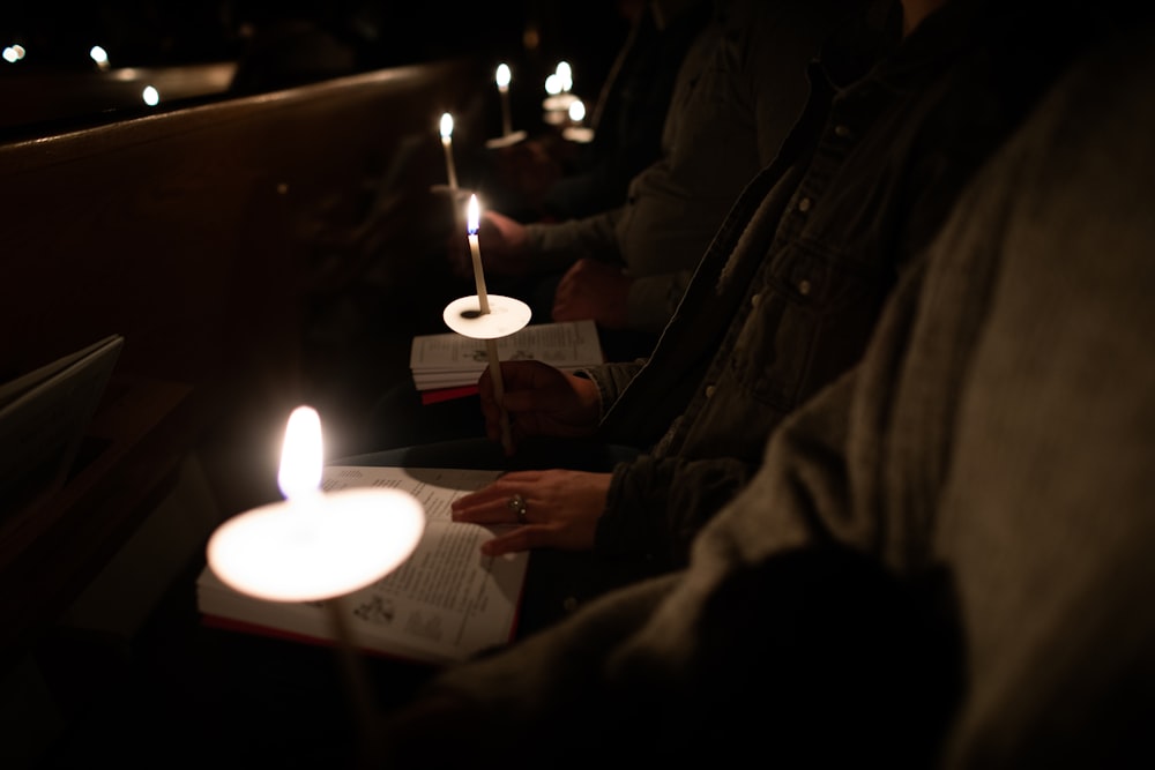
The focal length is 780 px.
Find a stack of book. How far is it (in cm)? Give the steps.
Pixel: (469, 356)
Endpoints: (411, 369), (596, 337)
Apparent size = sqrt((596 - 411)^2 + (369 - 337)^2) = 188 px
Actual size: about 19.4 cm
Depth = focal length * actual size / apparent size = 780 * 19.4 / 188 = 80.5 cm
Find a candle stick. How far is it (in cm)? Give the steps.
Pixel: (484, 311)
Endpoints: (470, 195), (507, 451)
Apparent size = sqrt((507 - 470)^2 + (451 - 195)^2) = 259 px
Actual size: about 19.2 cm
Depth = focal length * actual size / apparent size = 780 * 19.2 / 259 = 57.8 cm
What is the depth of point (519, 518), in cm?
56.6
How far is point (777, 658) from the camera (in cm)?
35.7
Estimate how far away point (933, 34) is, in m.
0.48
